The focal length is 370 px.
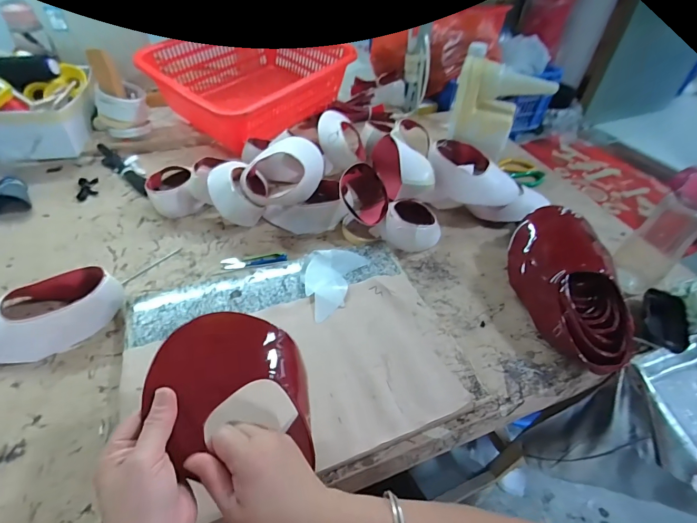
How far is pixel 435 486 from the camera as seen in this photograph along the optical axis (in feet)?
3.415

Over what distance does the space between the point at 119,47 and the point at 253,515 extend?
0.997 meters

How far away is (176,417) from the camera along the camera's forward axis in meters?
0.296

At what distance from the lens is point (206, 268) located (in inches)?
22.85

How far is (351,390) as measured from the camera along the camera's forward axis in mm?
431

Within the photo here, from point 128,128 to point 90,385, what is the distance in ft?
1.842

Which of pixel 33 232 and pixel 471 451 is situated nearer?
pixel 33 232

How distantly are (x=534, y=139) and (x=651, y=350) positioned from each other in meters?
1.994

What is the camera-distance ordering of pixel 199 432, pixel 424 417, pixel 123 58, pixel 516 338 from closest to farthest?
1. pixel 199 432
2. pixel 424 417
3. pixel 516 338
4. pixel 123 58

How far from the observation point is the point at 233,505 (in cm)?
27.2

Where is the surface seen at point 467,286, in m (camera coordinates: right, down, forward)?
(0.190, 0.039, 0.586)

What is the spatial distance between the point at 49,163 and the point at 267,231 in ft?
1.532

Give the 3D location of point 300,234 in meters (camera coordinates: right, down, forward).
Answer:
(-0.085, -0.048, 0.649)

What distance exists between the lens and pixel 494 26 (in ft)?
3.284

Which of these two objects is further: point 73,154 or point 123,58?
point 123,58

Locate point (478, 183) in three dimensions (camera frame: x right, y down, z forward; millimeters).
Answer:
(228, -136, 643)

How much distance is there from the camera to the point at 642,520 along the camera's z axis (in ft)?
3.071

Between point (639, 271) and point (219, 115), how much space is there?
2.534ft

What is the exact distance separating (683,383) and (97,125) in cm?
114.3

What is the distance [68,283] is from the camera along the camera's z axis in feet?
1.659

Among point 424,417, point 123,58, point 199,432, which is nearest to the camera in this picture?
point 199,432

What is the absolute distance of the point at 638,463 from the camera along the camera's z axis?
0.538 metres
